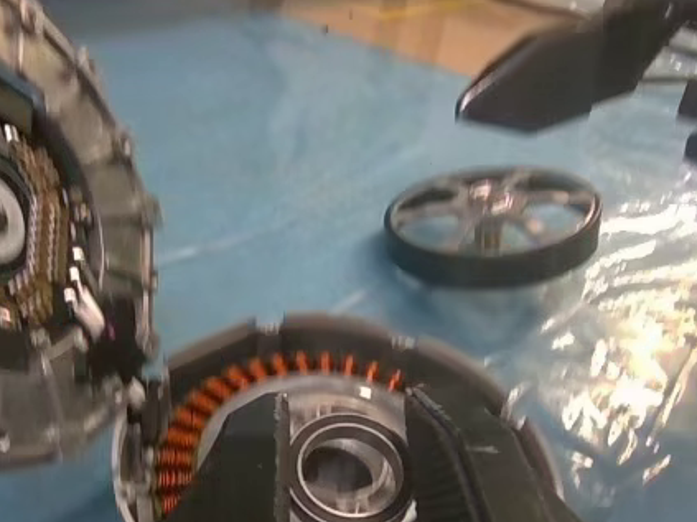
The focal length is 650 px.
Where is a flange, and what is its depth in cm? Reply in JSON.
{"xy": [483, 226], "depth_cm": 24.4}
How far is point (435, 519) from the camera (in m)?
0.078
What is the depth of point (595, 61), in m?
0.188
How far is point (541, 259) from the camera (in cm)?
22.4
